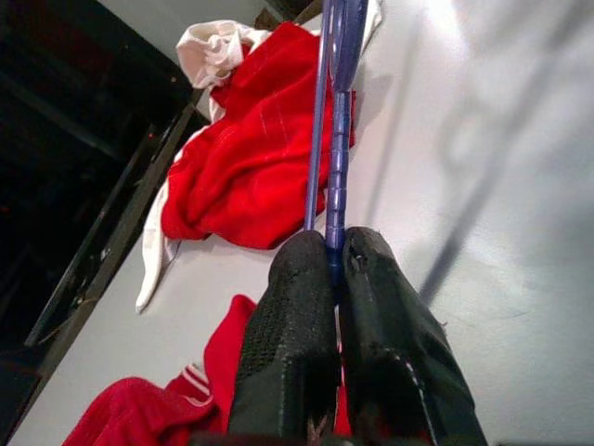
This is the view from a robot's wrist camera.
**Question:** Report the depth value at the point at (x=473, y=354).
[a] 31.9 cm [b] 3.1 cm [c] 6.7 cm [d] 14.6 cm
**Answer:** [d] 14.6 cm

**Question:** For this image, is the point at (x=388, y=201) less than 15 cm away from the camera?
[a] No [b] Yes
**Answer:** [a] No

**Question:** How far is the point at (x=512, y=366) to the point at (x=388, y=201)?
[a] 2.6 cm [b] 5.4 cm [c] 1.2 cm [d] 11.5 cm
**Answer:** [d] 11.5 cm

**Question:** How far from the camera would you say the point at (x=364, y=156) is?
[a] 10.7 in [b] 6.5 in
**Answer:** [a] 10.7 in

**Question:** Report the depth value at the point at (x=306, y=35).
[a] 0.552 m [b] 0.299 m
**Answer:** [b] 0.299 m

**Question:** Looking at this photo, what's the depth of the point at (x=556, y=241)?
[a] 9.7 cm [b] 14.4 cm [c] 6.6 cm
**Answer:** [b] 14.4 cm

